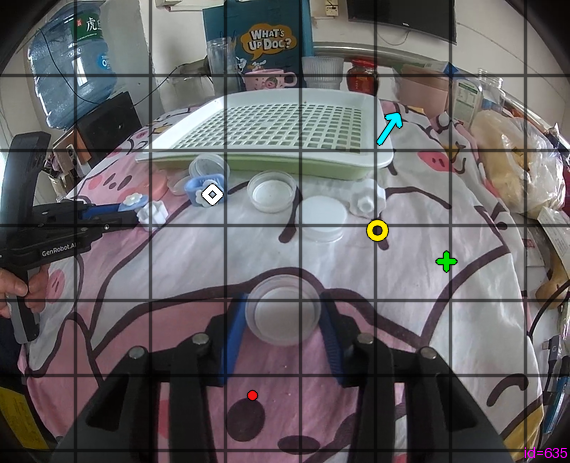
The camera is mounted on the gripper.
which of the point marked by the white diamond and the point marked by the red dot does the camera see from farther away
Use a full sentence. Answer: From the camera's viewpoint, the farther of the point marked by the white diamond and the point marked by the red dot is the point marked by the white diamond.
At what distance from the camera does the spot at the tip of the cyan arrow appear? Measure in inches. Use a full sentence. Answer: Relative to the camera, the spot at the tip of the cyan arrow sits at a depth of 10.7 in.
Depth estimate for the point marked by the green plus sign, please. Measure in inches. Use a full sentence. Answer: The distance from the camera to the point marked by the green plus sign comes out to 5.0 in.
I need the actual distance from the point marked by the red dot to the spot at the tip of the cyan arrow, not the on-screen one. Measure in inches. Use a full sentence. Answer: The distance from the point marked by the red dot to the spot at the tip of the cyan arrow is 15.2 in.
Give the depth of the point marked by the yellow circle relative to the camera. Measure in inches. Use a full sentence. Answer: The distance from the camera to the point marked by the yellow circle comes out to 6.0 in.
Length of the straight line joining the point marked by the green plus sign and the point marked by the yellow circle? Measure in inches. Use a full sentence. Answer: The direct distance between the point marked by the green plus sign and the point marked by the yellow circle works out to 2.3 in.
